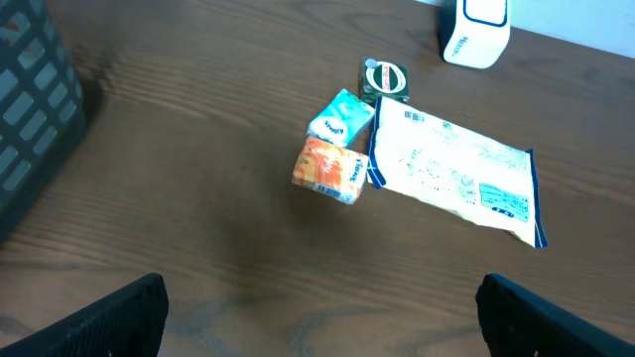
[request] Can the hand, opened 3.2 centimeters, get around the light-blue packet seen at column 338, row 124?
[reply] no
